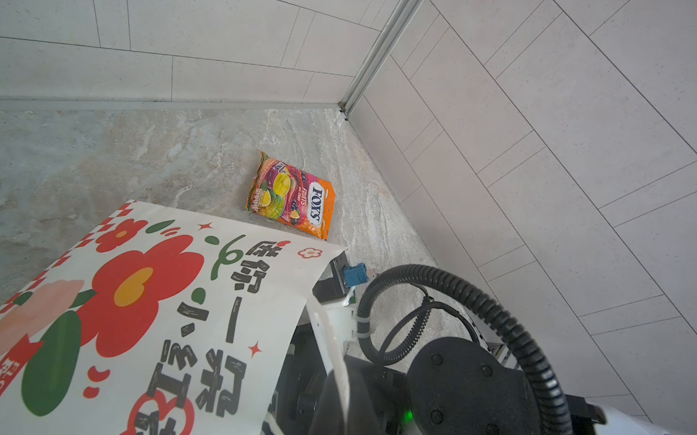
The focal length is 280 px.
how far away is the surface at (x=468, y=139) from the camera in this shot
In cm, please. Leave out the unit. 64.0
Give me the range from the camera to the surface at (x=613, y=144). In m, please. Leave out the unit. 0.480
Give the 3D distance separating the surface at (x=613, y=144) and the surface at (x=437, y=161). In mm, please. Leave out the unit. 318
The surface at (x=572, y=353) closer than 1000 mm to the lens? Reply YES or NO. YES
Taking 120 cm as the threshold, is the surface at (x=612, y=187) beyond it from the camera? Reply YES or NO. NO
